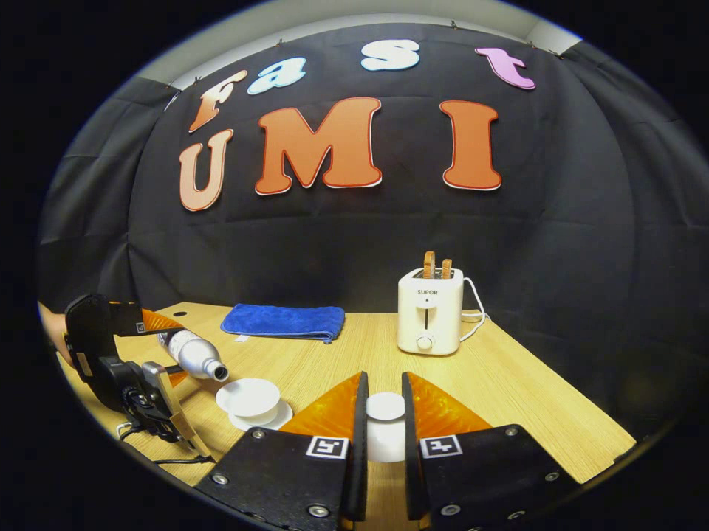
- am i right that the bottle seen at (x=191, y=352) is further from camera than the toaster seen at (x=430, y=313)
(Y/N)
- N
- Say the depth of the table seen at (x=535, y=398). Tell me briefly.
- The camera is 19.8 centimeters from the table seen at (x=535, y=398).
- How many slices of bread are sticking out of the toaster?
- Two slices of bread are sticking out of the toaster.
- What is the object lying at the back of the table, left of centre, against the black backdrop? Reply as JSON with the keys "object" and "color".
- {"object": "folded towel", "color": "blue"}
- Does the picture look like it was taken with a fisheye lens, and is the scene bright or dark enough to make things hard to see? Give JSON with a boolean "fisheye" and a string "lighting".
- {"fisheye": true, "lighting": "bright enough to see the objects clearly"}
